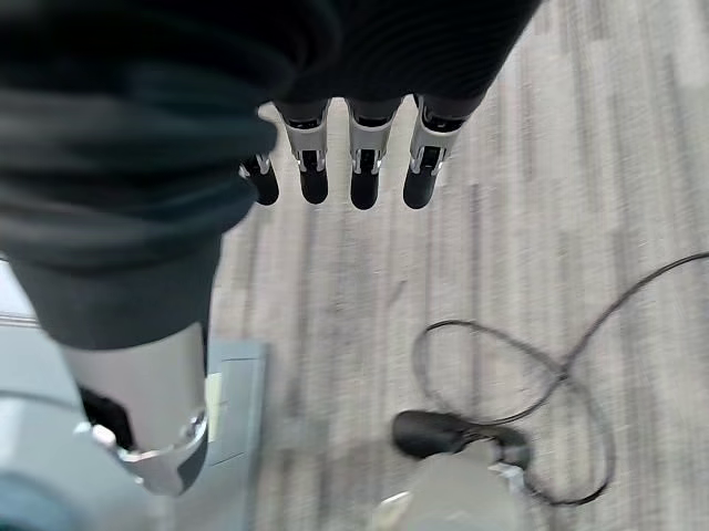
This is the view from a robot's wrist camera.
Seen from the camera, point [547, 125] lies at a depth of 57.9 centimeters.
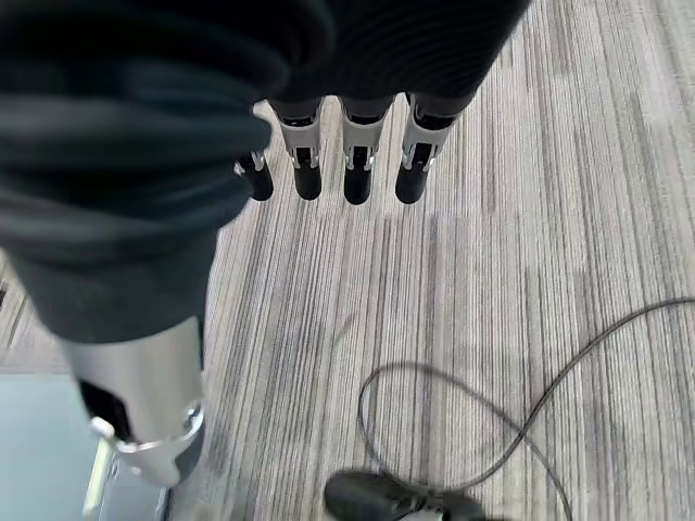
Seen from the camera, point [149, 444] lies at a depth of 7.1 centimeters.
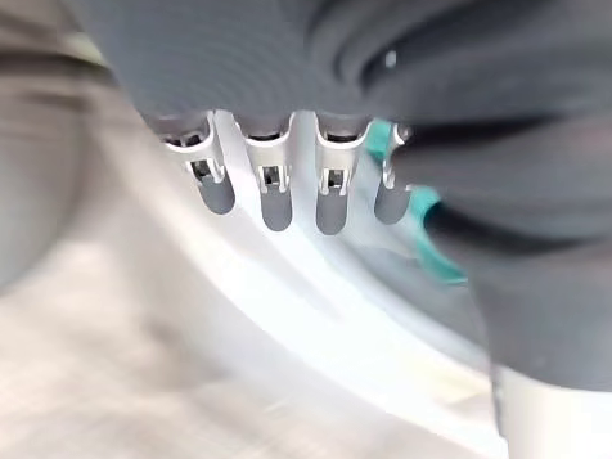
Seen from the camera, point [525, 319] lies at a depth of 8.3 centimeters.
